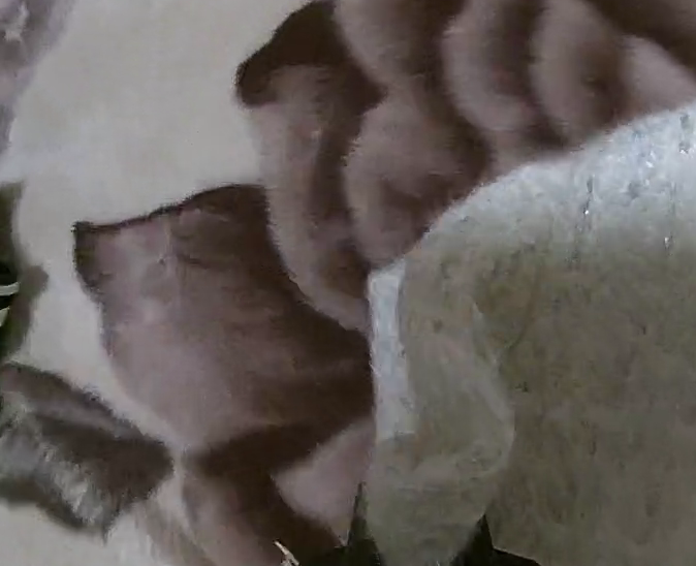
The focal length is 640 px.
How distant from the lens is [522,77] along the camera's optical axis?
7.02 inches

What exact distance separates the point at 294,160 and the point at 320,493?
10.4 centimetres

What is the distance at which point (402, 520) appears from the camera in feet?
0.34

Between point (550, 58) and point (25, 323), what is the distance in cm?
22.8

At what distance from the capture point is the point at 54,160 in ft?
0.84

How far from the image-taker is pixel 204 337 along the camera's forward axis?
0.21 m

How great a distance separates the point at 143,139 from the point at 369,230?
0.338 ft

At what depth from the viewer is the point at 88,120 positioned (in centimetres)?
24.9

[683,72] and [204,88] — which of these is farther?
[204,88]

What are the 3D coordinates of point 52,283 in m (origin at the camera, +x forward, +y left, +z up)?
(0.244, 0.123, 0.002)

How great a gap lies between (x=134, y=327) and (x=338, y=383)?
82 millimetres

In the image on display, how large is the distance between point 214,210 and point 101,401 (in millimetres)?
83

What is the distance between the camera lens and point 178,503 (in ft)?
0.67

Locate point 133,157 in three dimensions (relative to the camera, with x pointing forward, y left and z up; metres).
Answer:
(0.233, 0.083, 0.049)

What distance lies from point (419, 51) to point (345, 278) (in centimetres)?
7.6

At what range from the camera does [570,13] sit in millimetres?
175

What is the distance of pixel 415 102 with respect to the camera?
0.621 ft

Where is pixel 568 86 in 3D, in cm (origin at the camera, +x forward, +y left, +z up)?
(17.3, -6.3, 5.9)

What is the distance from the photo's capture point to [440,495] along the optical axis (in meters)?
0.10
